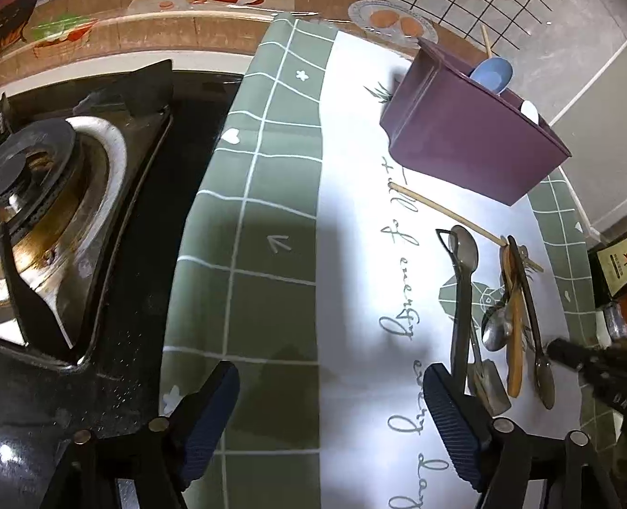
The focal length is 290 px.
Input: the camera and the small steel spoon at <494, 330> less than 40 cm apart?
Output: Yes.
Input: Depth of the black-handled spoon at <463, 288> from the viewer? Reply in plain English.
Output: Roughly 20.2 cm.
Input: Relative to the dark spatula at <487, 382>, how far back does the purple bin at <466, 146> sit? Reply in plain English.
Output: About 5.5 cm further away.
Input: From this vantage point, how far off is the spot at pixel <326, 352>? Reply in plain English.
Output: Maybe 14.9 cm.
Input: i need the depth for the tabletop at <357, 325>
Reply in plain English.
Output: Around 16.3 cm.
